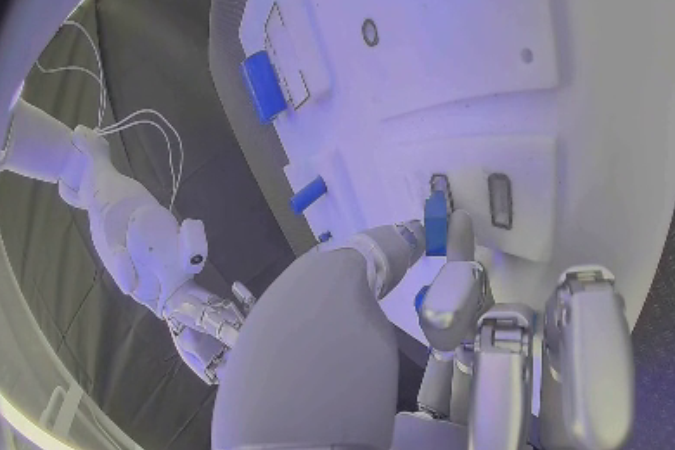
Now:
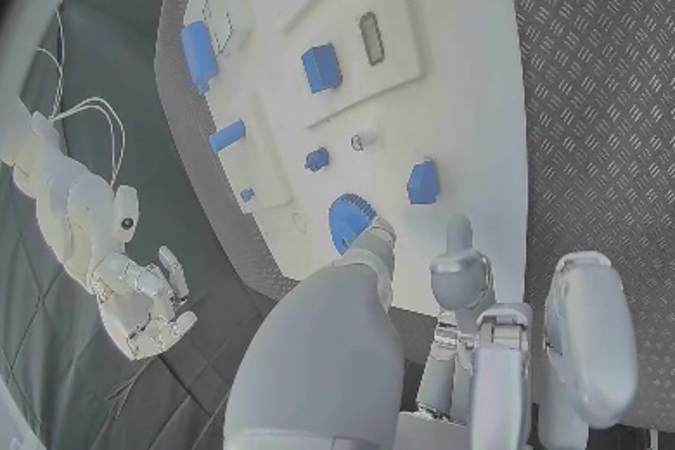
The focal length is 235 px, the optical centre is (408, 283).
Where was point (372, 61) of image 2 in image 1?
[497, 220]
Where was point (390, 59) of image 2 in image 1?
[517, 231]
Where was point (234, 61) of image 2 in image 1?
[310, 109]
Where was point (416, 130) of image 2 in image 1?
[525, 286]
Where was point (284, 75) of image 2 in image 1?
[378, 160]
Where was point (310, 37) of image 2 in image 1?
[417, 145]
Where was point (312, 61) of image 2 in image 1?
[427, 202]
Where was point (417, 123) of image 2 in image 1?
[529, 283]
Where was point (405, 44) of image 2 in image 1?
[539, 228]
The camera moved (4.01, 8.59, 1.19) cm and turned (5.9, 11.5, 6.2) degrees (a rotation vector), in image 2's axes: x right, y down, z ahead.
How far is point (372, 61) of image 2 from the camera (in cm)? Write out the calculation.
Match in image 1: (497, 220)
Lens distortion: too large to triangulate
Estimated depth ≈ 11.3 cm
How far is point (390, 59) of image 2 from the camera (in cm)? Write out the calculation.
Match in image 1: (517, 231)
Lens distortion: too large to triangulate
Estimated depth ≈ 10.8 cm
